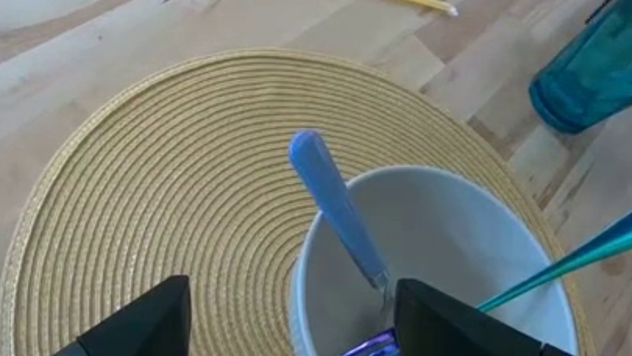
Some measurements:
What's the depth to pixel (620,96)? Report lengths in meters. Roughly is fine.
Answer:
Roughly 0.46m
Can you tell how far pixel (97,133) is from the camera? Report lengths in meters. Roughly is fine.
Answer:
Roughly 0.32m
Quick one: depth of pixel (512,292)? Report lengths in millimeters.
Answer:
Roughly 304mm
